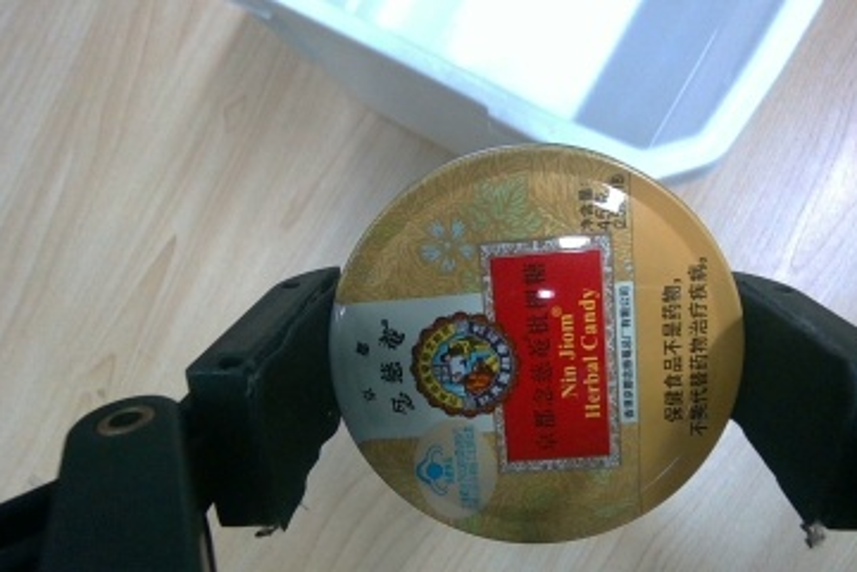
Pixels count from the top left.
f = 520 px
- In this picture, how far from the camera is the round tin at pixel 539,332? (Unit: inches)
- 3.2 in
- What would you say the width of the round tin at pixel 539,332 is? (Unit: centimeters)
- 6.7 cm
